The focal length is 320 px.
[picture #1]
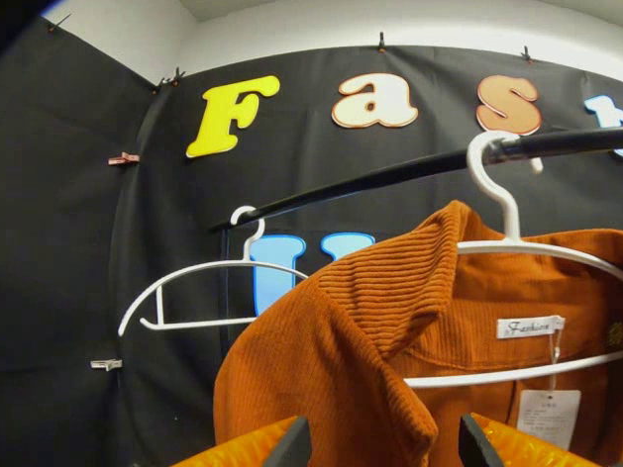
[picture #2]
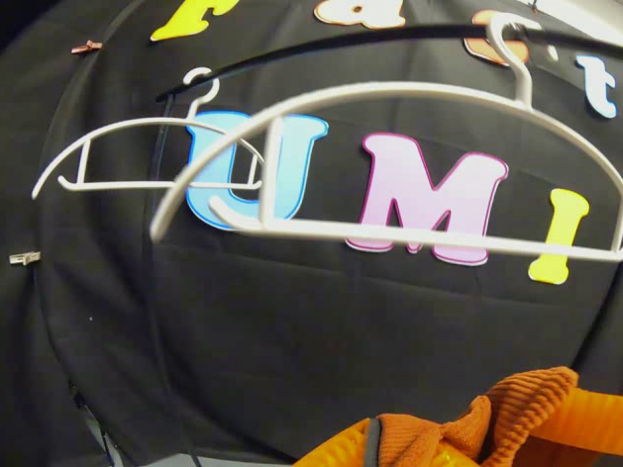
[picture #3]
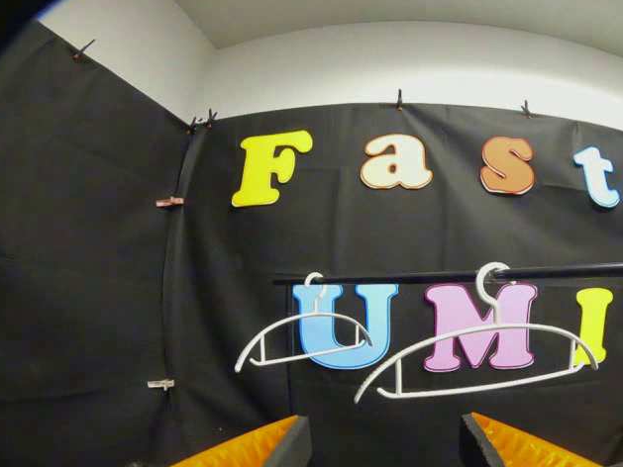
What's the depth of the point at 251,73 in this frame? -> about 1668 mm
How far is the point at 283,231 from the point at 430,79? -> about 1091 mm
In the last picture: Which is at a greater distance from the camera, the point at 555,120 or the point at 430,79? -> the point at 430,79
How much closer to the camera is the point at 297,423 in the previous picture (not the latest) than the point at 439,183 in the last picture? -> 208 mm
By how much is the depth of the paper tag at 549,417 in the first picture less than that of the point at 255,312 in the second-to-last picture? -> 569 mm
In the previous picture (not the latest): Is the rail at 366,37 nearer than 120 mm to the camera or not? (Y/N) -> N
